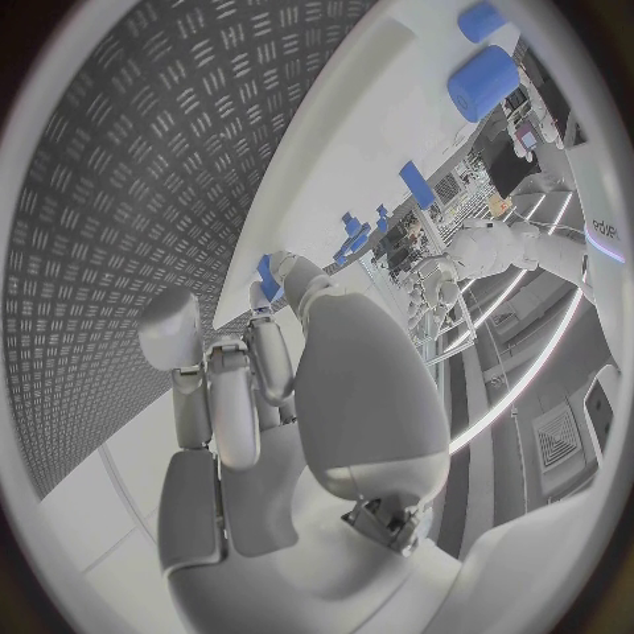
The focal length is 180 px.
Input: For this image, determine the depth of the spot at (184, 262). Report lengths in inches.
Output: 3.2 in
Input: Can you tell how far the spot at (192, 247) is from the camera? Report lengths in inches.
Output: 3.1 in
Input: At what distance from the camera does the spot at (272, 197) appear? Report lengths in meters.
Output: 0.080 m
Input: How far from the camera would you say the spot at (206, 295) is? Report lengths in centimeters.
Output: 12.1 cm
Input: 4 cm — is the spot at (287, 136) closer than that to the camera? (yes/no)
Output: no
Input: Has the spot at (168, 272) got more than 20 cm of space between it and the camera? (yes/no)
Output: no
